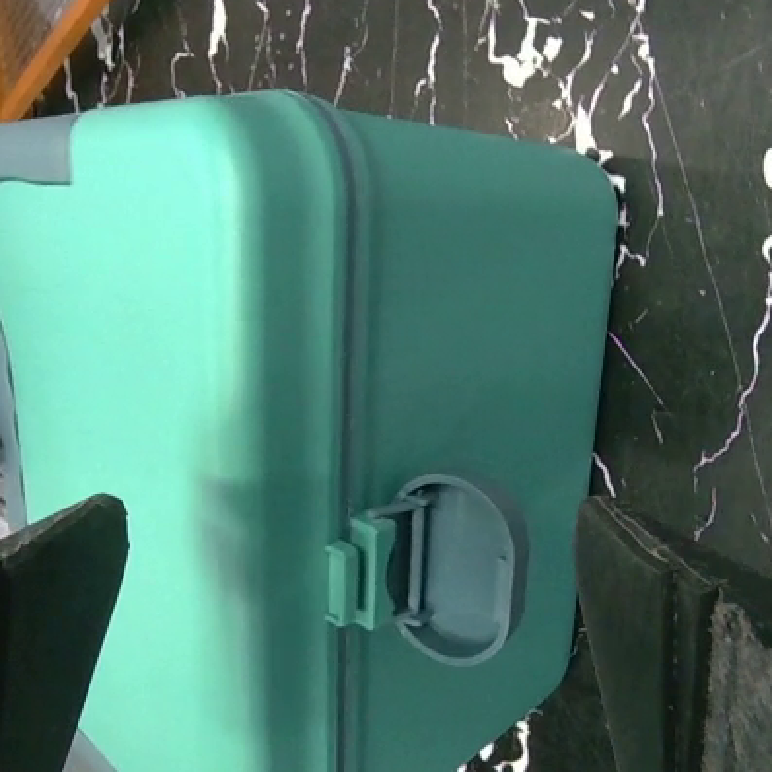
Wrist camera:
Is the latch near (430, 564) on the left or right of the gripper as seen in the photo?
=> right
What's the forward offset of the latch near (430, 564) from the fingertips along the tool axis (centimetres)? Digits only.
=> 1.2
